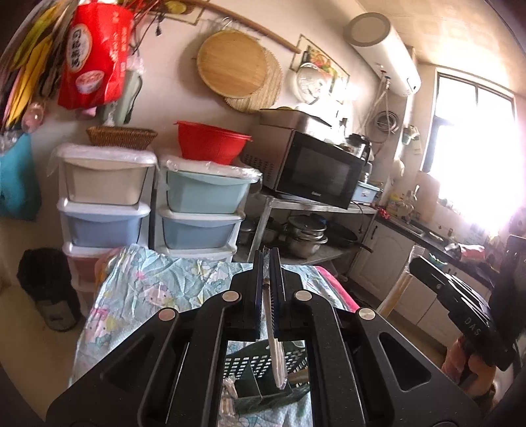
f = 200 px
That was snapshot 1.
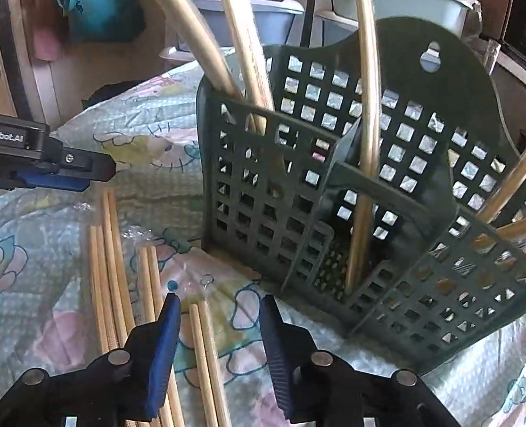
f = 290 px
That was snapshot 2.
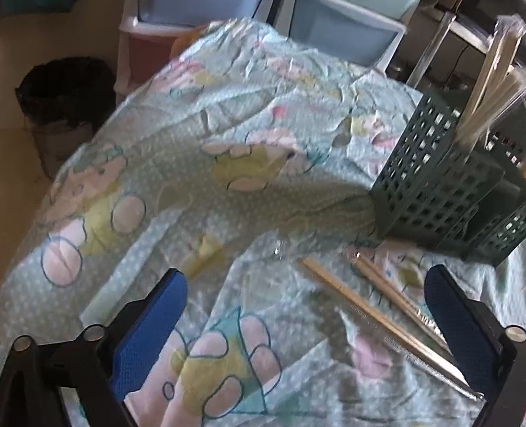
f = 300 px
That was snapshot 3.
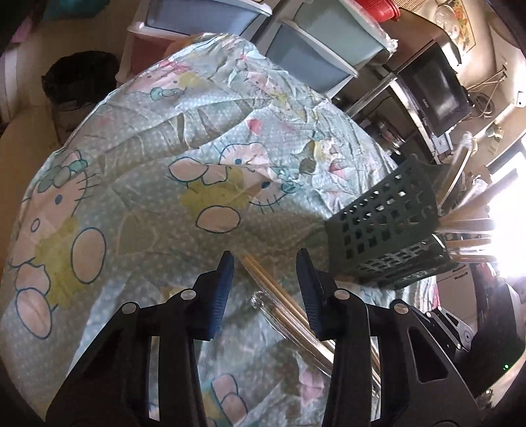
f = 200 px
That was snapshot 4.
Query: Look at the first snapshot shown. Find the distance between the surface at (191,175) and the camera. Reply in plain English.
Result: I'd estimate 0.57 meters.
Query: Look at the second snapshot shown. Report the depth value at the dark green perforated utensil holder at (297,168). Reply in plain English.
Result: Roughly 0.12 meters.
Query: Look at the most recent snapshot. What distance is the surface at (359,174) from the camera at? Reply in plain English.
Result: About 0.34 meters from the camera.
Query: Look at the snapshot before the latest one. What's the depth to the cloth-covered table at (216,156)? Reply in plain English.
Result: Depth: 0.24 meters.
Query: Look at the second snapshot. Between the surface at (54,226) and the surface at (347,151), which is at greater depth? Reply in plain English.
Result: The surface at (54,226) is further away.
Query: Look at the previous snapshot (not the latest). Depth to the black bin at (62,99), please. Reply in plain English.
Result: 0.65 meters from the camera.
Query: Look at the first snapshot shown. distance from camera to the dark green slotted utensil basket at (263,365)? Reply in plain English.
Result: 0.27 meters from the camera.
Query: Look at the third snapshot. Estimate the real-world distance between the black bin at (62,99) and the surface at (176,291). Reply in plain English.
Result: Approximately 0.84 meters.
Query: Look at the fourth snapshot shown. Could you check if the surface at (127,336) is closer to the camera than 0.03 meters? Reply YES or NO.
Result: NO.
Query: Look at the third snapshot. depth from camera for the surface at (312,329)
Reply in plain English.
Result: About 0.17 meters from the camera.
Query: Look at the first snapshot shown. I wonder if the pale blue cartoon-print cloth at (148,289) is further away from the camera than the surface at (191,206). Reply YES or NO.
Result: NO.
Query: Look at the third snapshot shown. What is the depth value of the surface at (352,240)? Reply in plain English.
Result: I'd say 0.23 meters.
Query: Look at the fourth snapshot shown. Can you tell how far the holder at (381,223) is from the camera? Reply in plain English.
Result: About 0.15 meters.
